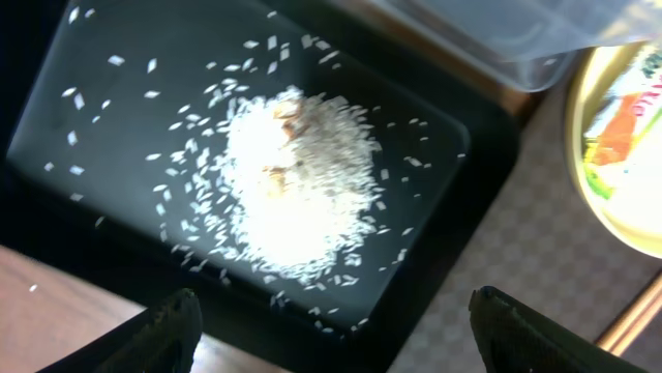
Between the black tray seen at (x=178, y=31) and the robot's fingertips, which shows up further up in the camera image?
the black tray seen at (x=178, y=31)
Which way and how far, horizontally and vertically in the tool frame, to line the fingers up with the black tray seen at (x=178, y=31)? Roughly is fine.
left: 9 centimeters, up: 7 centimeters
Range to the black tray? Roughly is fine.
19 centimeters
